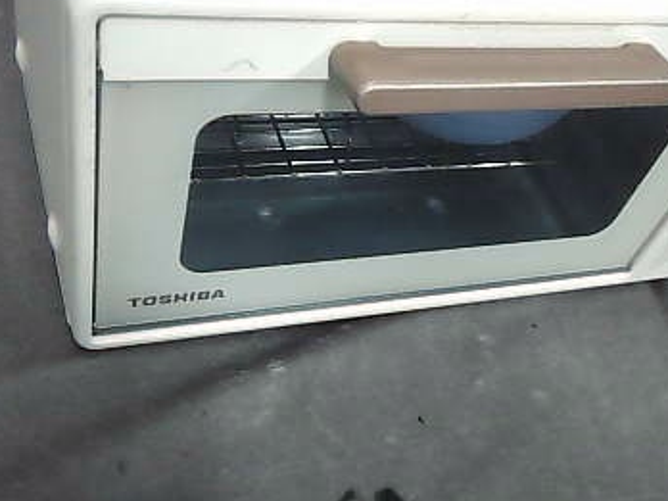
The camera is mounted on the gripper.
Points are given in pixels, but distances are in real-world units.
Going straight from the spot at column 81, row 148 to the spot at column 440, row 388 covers 228 millimetres.
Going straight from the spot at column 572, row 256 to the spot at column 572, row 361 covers 60 millimetres.
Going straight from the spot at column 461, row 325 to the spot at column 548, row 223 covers 72 millimetres.
